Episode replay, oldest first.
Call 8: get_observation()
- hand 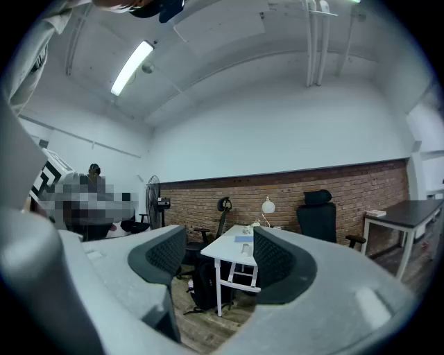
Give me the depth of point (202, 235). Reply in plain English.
The camera is 146.2 cm from point (202, 235).
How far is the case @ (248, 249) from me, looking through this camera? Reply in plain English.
Its depth is about 68.1 cm.
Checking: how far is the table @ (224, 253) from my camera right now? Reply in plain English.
Close to 65.2 cm.
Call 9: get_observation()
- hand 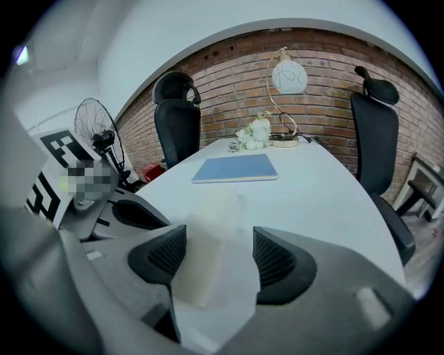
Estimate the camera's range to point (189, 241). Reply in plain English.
About 13.6 cm.
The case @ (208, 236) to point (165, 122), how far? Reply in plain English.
Looks like 38.0 cm.
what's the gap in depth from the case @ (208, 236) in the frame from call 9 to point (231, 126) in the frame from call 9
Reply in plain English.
Point (231, 126) in the frame from call 9 sits 57.6 cm further back.
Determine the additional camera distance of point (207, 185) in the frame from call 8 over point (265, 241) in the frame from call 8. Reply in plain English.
Point (207, 185) in the frame from call 8 sits 165.9 cm further back.
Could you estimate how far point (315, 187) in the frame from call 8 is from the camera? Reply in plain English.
Somewhere near 102.8 cm.
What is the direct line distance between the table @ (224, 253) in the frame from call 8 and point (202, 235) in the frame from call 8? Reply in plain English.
About 92.6 cm apart.
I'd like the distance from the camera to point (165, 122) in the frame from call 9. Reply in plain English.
The depth is 32.5 cm.
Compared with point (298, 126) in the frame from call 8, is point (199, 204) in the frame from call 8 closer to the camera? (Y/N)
N
